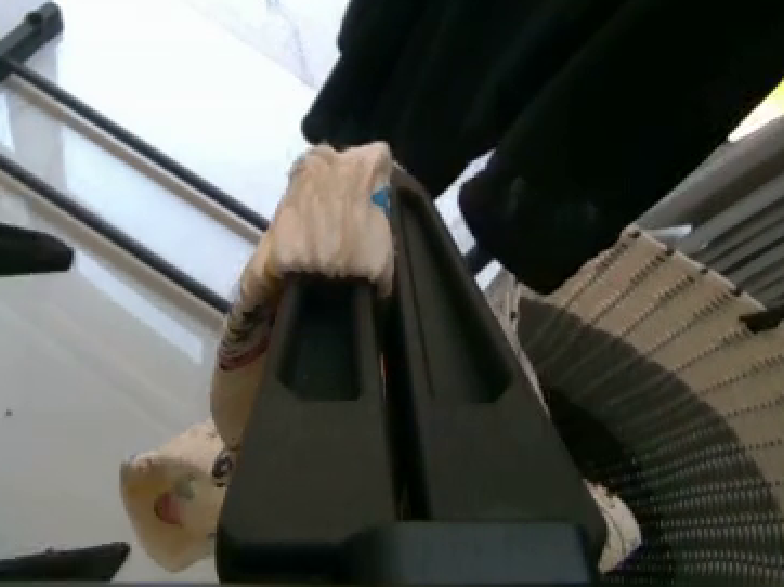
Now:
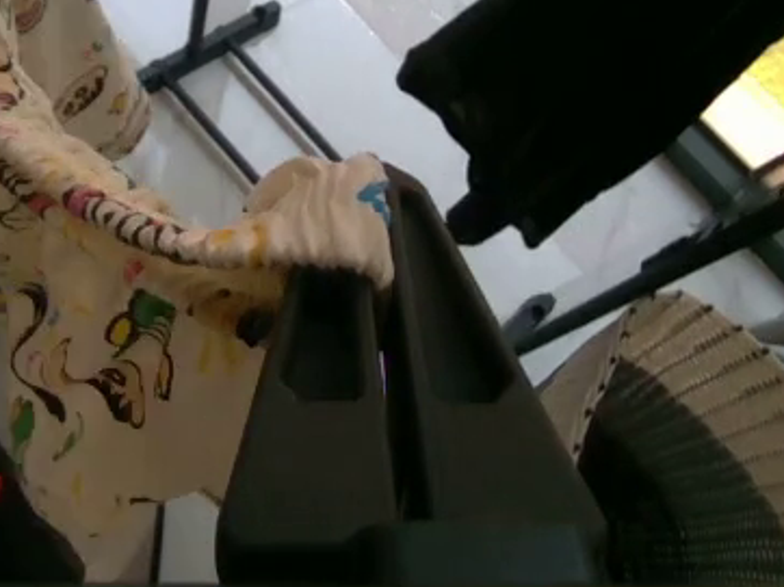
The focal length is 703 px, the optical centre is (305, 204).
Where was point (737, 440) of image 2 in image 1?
[664, 351]
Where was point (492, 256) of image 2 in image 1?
hidden
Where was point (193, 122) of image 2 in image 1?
out of view
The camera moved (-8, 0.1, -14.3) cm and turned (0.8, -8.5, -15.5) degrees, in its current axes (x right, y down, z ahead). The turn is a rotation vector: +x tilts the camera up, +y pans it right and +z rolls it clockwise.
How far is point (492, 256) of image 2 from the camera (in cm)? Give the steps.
Match in image 1: hidden, so can't triangulate
Depth by eye ≈ 121.0 cm
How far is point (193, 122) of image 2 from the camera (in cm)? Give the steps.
Match in image 1: out of view, so can't triangulate
Depth by eye ≈ 115.8 cm
